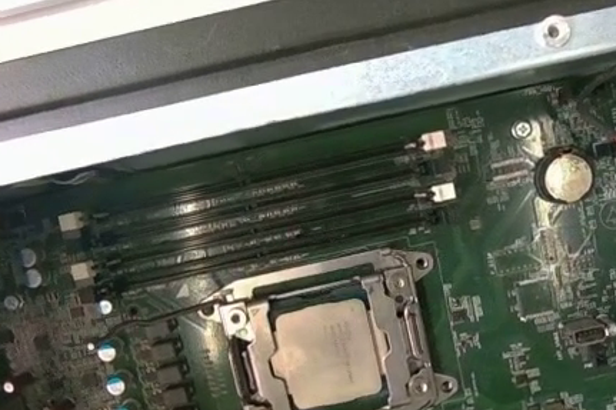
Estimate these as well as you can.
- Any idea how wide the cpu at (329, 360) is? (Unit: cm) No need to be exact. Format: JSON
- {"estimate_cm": 4}
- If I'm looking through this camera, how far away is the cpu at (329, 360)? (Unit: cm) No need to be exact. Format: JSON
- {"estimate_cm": 24}
